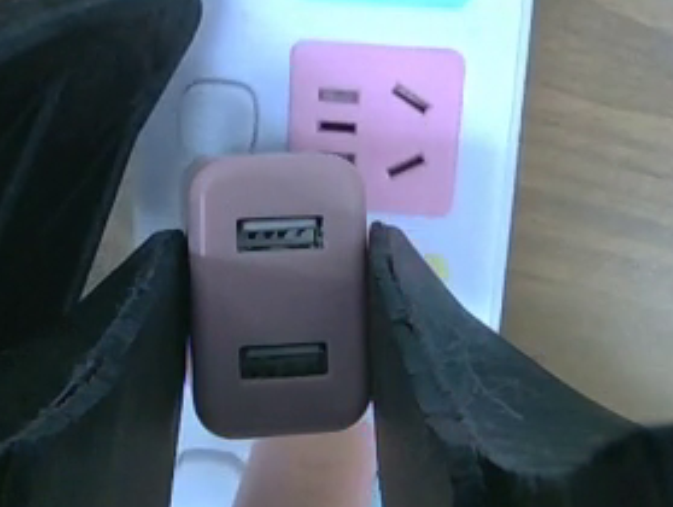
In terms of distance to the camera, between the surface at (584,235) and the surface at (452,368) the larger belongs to the surface at (584,235).
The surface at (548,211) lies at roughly 8.9 in from the camera.
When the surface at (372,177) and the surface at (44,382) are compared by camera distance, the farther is the surface at (372,177).
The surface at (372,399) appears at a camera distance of 3.4 in.
